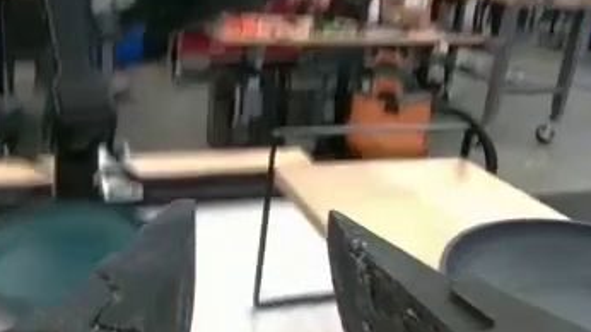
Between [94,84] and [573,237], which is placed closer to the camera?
[573,237]

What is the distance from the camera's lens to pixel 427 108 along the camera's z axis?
10.121 ft

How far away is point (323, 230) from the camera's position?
1.324ft

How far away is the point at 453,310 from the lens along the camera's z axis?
0.069 metres

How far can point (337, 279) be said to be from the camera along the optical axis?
10.2 cm

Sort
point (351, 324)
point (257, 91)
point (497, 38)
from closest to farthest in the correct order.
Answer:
1. point (351, 324)
2. point (257, 91)
3. point (497, 38)

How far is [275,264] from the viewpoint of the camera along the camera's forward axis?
60.6cm

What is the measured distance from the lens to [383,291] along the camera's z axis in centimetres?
8.2

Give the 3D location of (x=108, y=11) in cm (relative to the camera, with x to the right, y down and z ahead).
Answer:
(-12.7, -10.6, 35.5)

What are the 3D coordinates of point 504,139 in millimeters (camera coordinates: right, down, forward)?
(1298, -179, 3748)

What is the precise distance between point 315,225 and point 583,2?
149.97 inches

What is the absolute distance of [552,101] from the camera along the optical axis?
4095 millimetres

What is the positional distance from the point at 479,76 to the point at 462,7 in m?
0.502

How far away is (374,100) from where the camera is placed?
9.960 ft

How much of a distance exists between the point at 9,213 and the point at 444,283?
656mm

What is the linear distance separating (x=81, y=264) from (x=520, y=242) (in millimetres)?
404

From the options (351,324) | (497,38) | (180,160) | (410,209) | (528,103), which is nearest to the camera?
(351,324)

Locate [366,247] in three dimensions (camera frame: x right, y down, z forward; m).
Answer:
(0.010, 0.012, 0.088)

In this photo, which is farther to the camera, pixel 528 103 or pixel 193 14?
pixel 528 103

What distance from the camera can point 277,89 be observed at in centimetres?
302.0

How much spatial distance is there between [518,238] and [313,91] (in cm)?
280.2

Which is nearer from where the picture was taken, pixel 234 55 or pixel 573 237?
pixel 573 237

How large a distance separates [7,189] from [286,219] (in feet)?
1.162
